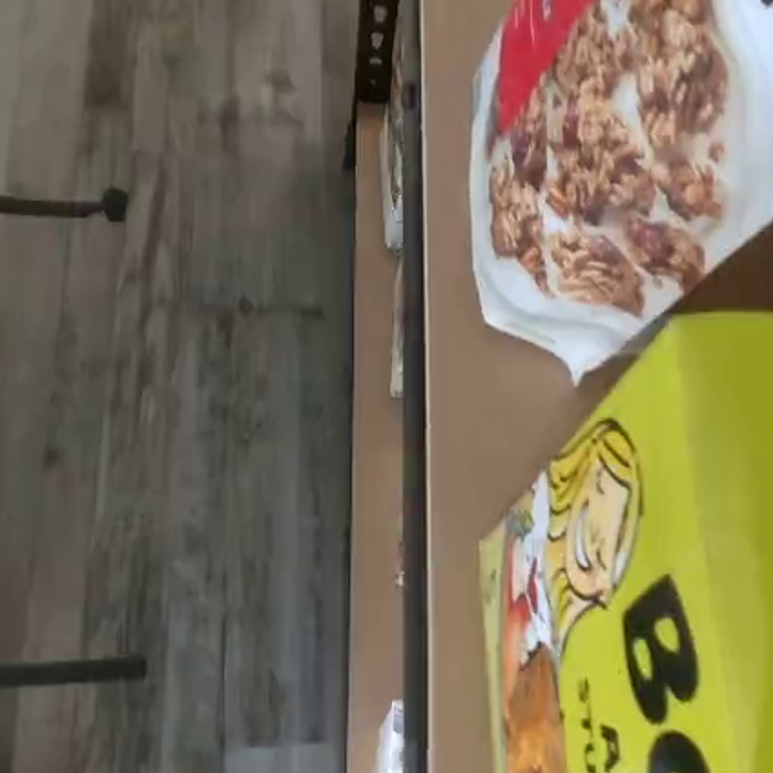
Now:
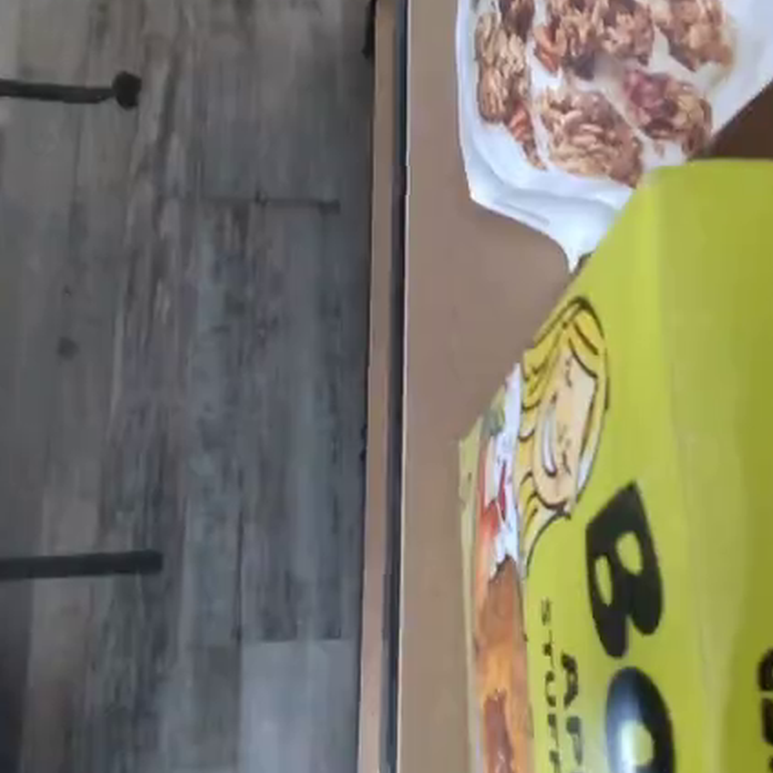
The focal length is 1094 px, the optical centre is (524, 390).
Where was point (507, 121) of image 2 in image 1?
[520, 256]
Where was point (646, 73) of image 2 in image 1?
[647, 222]
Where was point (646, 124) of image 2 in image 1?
[645, 263]
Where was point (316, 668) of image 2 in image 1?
[300, 772]
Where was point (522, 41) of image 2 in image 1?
[535, 190]
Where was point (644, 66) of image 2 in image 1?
[645, 216]
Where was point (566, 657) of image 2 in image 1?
[605, 728]
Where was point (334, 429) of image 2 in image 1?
[317, 530]
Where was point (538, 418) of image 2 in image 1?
[569, 520]
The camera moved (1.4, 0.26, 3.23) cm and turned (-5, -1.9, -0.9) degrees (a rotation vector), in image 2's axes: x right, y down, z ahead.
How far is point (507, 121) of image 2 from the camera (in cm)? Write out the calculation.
Match in image 1: (520, 256)
Lens distortion: small
Corrected for the turn = (520, 256) rotated by (5, 1.9, 0.9) degrees = (559, 158)
Shift in x = 559 - 507 = 52 px
Pixels from centre = 559 - 524 = 35 px
Depth = (focal length × move right - pixels from centre × move ahead) / shift = (1094 × 1.4 - 35 × 3.23) / 52 = (1531.6 - 113.05) / 52 = 1418.55 / 52 = 27.3 cm
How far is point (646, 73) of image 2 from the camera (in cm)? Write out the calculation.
Match in image 1: (647, 222)
Lens distortion: small
Corrected for the turn = (647, 222) rotated by (5, 1.9, 0.9) degrees = (690, 124)
Shift in y = 124 - 73 = 51 px
Pixels from centre = 124 - 390 = -266 px
Depth = (focal length × move down - pixels from centre × move ahead) / shift = (1094 × 0.26 - (-266) × 3.23) / 51 = (284.44 - (-859.18)) / 51 = 1143.62 / 51 = 22.4 cm
